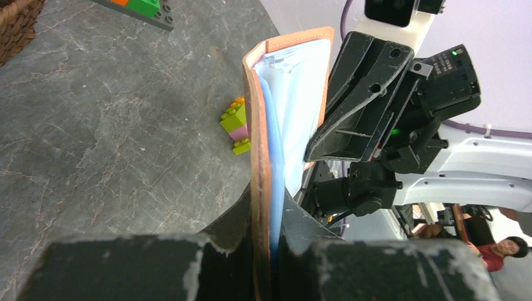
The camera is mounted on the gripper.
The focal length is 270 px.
- L/R offset from the jaws to the basket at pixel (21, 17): left: 150mm
- the brown cover at pixel (281, 42) distance from fingertips: 73mm
- the basket depth along approach from fingertips: 88mm
